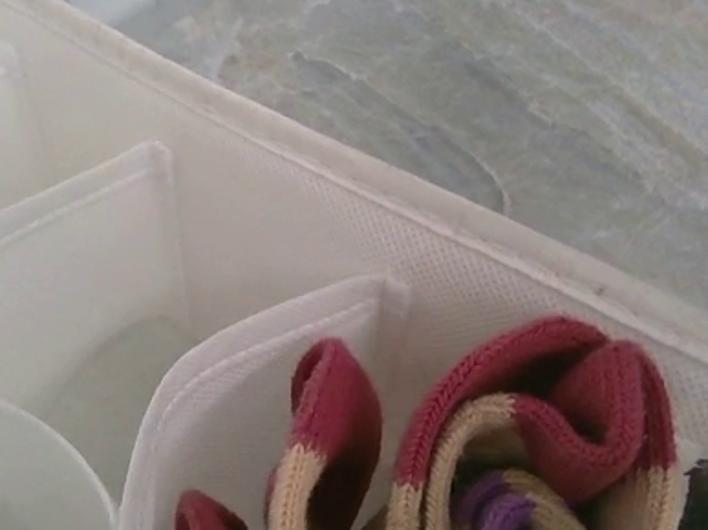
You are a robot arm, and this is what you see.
Input: Please compare the surface at (597, 163) and the rolled beige sock located at (513, 503) and say which is nearer to the camera.
Output: the rolled beige sock located at (513, 503)
Input: Guess how far the surface at (119, 0) is from the lens. Use centimetres.
Output: About 39.2 centimetres from the camera.
Input: Depth to the surface at (277, 81), please. Use centimetres.
Output: It's roughly 33.9 centimetres from the lens.
Input: I'm wondering how far the surface at (546, 66) is from the rolled beige sock located at (513, 503). Use centimetres.
Output: roughly 29.1 centimetres
